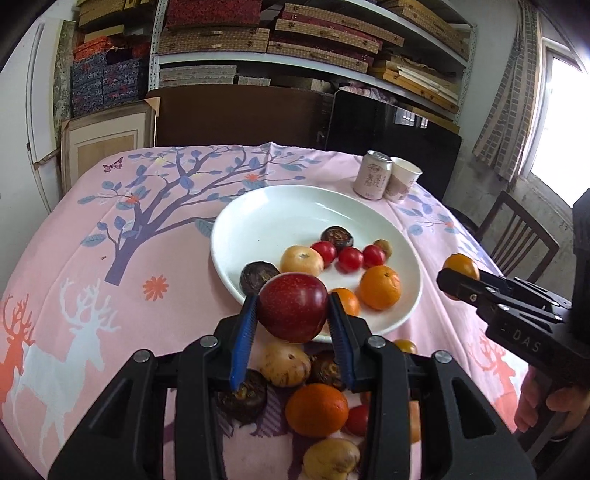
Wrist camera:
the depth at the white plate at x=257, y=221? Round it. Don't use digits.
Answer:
thirty centimetres
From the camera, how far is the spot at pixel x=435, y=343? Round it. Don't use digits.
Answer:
twenty-one centimetres
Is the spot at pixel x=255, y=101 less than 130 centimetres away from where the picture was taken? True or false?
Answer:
true
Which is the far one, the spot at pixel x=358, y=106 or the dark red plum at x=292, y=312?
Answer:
the spot at pixel x=358, y=106
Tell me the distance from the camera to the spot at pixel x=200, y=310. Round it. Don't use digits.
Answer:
twenty centimetres
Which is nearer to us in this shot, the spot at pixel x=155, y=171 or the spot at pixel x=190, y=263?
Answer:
the spot at pixel x=190, y=263
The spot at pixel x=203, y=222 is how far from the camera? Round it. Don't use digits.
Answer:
thirty centimetres
